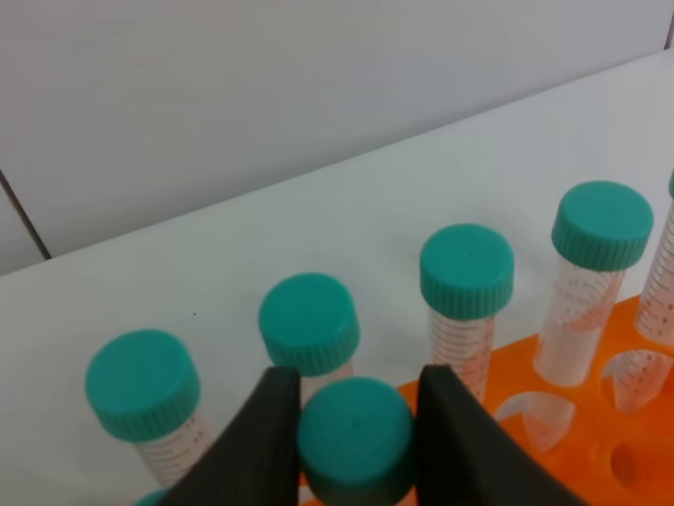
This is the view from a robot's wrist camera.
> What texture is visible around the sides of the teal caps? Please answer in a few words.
Fine vertical ridges
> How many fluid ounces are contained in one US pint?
One US pint contains 16 US fluid ounces.
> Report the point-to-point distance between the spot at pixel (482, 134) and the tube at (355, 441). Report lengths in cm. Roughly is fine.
33 centimeters
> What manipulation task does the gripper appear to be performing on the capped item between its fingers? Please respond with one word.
Grasping
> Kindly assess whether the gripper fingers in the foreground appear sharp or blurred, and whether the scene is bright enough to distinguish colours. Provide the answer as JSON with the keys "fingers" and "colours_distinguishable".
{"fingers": "blurred", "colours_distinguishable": true}
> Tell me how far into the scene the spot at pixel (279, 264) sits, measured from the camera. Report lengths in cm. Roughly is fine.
33 centimeters
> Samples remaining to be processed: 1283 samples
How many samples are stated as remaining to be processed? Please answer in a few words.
1283 samples
